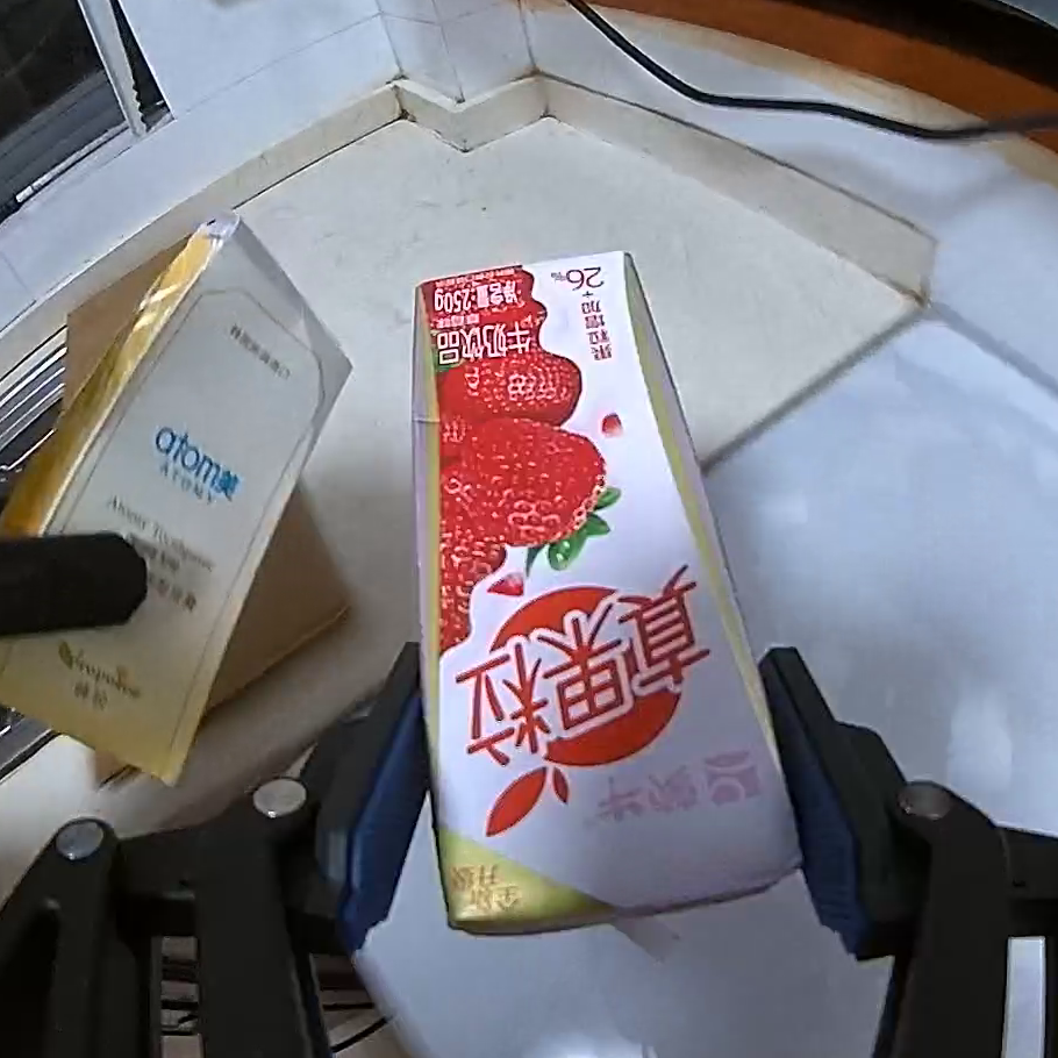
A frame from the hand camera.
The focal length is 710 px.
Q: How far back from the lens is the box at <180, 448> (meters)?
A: Approximately 0.137m.
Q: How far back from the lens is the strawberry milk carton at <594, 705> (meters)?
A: Approximately 0.100m.
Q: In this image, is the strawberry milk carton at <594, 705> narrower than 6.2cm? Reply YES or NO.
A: YES.
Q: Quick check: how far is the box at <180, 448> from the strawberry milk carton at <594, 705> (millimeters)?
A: Approximately 106mm.
